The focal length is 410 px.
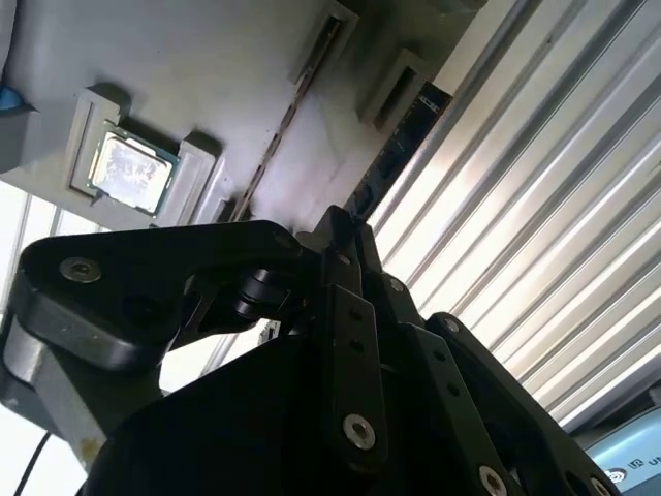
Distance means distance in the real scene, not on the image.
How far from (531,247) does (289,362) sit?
20.5cm

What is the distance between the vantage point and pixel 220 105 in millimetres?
193

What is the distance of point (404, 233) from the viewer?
0.235 meters

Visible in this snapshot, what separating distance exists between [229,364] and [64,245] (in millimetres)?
39

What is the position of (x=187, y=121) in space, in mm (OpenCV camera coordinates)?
(-69, -61, 197)

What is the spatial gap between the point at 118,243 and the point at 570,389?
324mm

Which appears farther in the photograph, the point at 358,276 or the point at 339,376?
the point at 358,276

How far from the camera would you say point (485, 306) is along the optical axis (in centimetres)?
26.0

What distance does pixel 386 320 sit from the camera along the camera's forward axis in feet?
0.351

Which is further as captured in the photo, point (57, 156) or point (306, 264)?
point (57, 156)

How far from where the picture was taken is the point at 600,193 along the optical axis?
0.729ft

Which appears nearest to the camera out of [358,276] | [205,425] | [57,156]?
[205,425]

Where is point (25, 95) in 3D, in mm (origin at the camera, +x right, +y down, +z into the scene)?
(-144, -72, 191)

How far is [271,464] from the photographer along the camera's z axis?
60 mm

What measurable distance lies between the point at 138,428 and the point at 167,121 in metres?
0.172

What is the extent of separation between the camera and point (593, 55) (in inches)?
7.43

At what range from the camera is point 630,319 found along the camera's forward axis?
0.870 ft

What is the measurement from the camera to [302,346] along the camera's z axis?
8.5cm

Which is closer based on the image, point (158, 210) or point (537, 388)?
point (158, 210)

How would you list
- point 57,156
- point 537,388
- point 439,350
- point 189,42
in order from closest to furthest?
point 439,350 < point 189,42 < point 57,156 < point 537,388

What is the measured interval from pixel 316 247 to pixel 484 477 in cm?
7.8

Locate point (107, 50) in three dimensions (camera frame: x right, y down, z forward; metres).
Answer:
(-0.100, -0.089, 0.182)

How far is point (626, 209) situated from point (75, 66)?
0.959 ft
